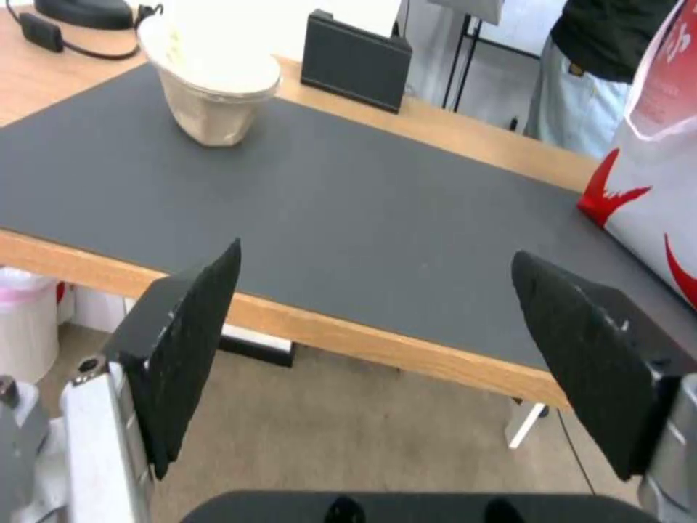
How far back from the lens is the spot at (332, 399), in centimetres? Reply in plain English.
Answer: Estimated at 129 cm.
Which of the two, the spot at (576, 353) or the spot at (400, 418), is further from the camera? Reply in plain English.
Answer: My answer is the spot at (400, 418).
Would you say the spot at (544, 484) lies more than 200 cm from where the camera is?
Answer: No
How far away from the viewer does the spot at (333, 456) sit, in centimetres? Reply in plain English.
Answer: Roughly 115 cm from the viewpoint.
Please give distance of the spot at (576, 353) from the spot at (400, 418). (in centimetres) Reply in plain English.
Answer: Estimated: 128 cm.
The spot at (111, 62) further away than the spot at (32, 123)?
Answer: Yes
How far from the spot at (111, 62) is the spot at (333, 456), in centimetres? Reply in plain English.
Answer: Straight line: 99 cm.
